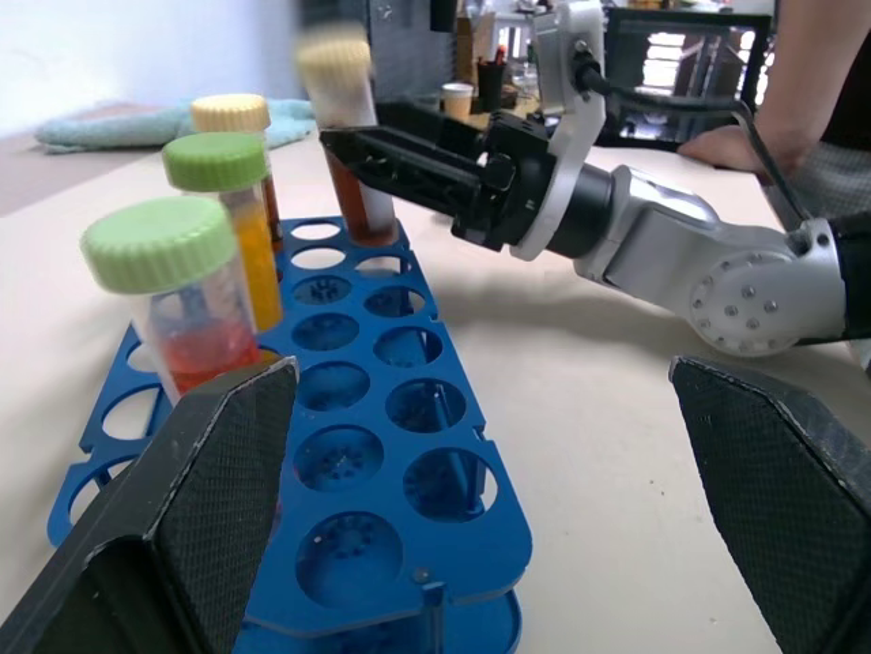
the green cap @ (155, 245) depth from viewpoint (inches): 5.3
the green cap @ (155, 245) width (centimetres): 3.6
